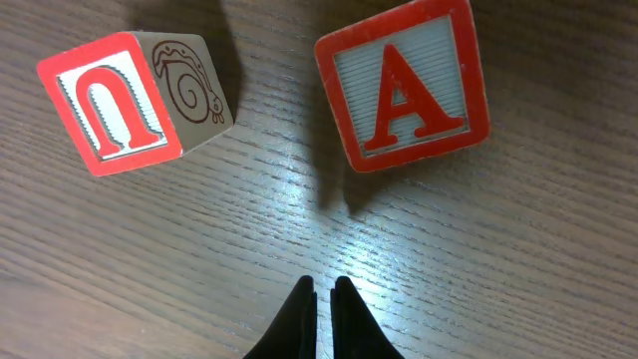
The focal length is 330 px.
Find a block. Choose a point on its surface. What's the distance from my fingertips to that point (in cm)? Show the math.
Where the fingertips would meet: at (318, 294), depth: about 9.5 cm
Block: at (400, 61), depth: about 6.3 cm
Ahead = object depth - fingertip depth = 6.3 - 9.5 = -3.2 cm
Right of the fingertips: about 1.6 cm
Down from the fingertips: about -5.7 cm
Straight-line distance = sqrt(ahead^2 + right^2 + down^2) = sqrt((-3.2)^2 + 1.6^2 + (-5.7)^2) = 6.7 cm
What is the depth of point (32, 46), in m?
0.109
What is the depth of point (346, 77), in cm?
6.6
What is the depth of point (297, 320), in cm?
7.0
